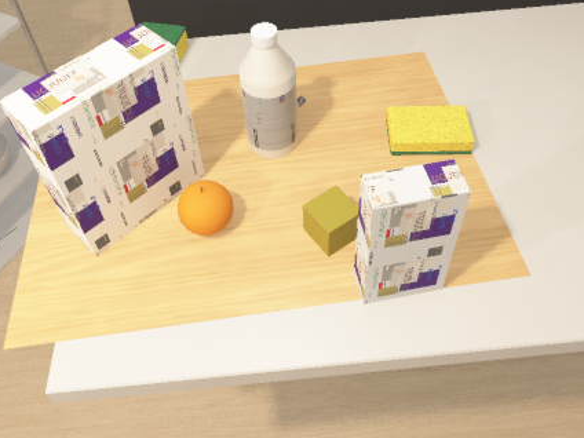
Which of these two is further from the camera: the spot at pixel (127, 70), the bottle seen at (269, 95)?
The bottle seen at (269, 95)
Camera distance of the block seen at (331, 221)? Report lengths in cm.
Approx. 63.7 cm
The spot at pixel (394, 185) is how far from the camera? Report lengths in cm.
Approx. 50.9 cm
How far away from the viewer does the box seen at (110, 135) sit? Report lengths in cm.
Approx. 58.3 cm
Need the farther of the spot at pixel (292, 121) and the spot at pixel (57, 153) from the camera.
The spot at pixel (292, 121)
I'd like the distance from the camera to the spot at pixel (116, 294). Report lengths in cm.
Approx. 64.9 cm
